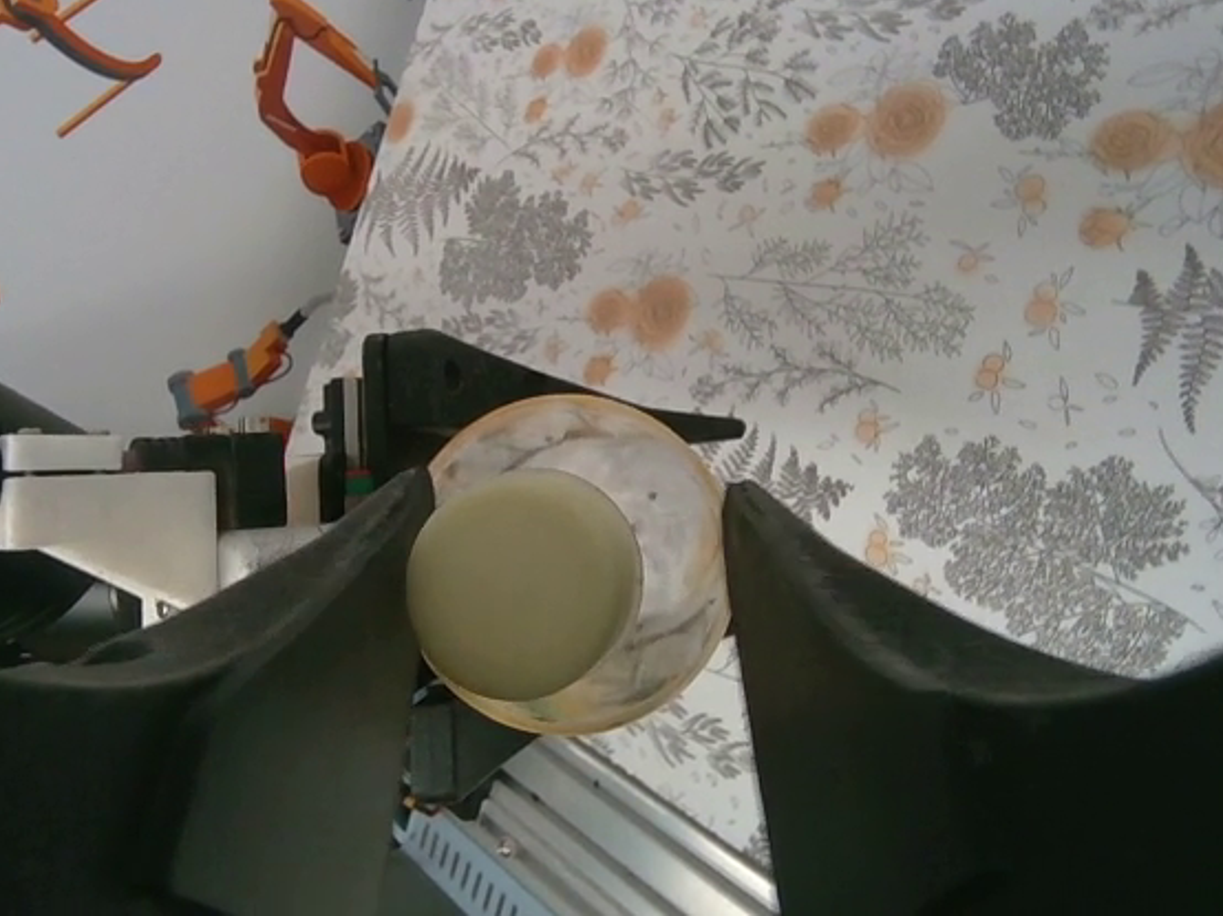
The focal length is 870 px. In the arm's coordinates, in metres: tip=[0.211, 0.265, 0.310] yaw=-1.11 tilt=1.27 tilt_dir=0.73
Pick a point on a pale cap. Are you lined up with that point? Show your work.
Pale cap: pixel (522, 586)
Spot straight below the gripper: (576, 494)
Gap right in the image ≈ 0.018 m, after correcting for the viewing angle (in raw pixels, the point is left of the landing spot)
Gap up in the image ≈ -0.018 m
Image right, in the arm's axes = (cos(yaw), sin(yaw)) = (cos(-1.11), sin(-1.11)) = (0.445, -0.896)
Image up, in the arm's axes = (-sin(yaw), cos(yaw)) = (0.896, 0.445)
Move = gap right · image right + gap up · image up = 0.018 · (0.445, -0.896) + (-0.018) · (0.896, 0.445) = (-0.008, -0.024) m
New position = tip + move = (0.211, 0.265) + (-0.008, -0.024) = (0.203, 0.241) m
Distance to move = √((-0.008)² + (-0.024)²) = 0.025 m
Lined up (within 0.02 m)? 0.025 ≥ 0.02, so no
